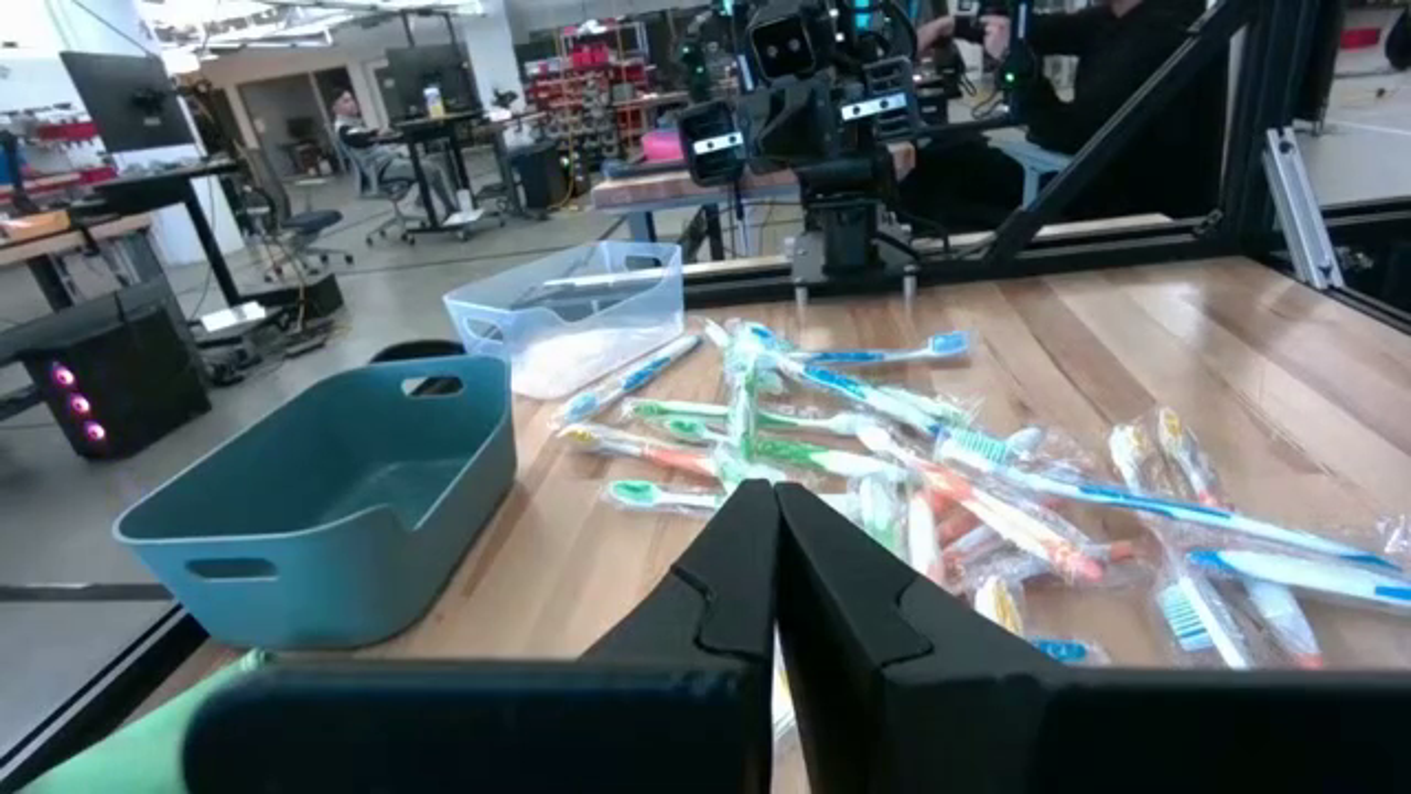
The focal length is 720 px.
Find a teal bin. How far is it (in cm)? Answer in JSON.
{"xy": [305, 537], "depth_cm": 30.8}
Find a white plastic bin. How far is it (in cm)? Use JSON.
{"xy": [589, 290], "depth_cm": 76.9}
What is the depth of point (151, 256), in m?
3.445
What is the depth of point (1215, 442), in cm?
40.5
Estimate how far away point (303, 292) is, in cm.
422.7
